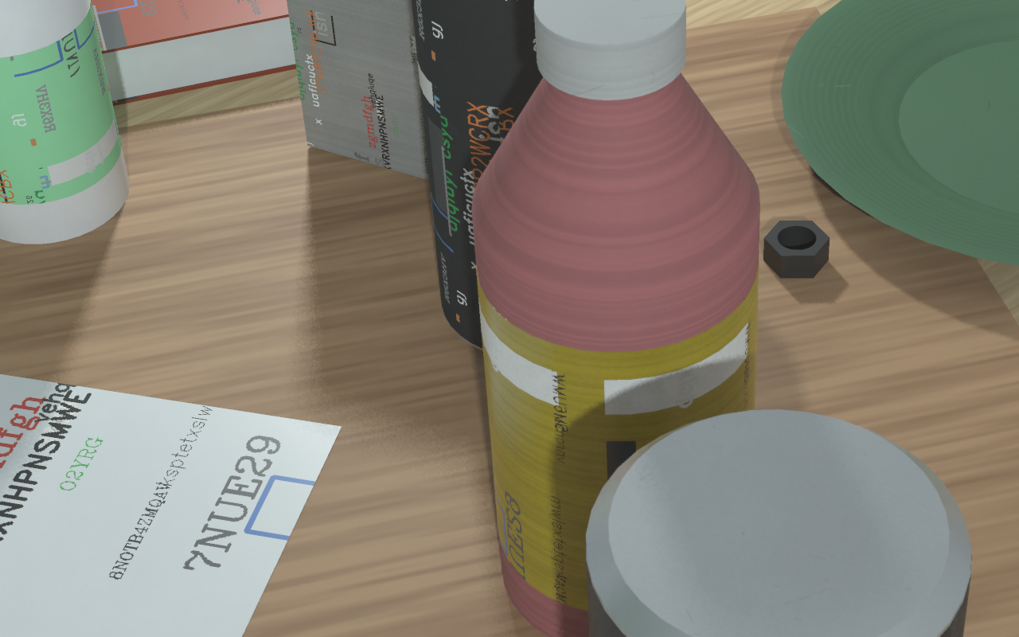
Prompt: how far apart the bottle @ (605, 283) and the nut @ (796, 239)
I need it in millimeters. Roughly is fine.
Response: 193 millimeters

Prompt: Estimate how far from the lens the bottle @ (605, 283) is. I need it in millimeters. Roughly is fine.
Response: 428 millimeters

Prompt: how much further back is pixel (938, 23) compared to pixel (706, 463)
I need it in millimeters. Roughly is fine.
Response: 303 millimeters

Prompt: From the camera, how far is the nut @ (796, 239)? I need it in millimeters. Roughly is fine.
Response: 610 millimeters

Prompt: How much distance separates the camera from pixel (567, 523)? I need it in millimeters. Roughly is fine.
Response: 476 millimeters

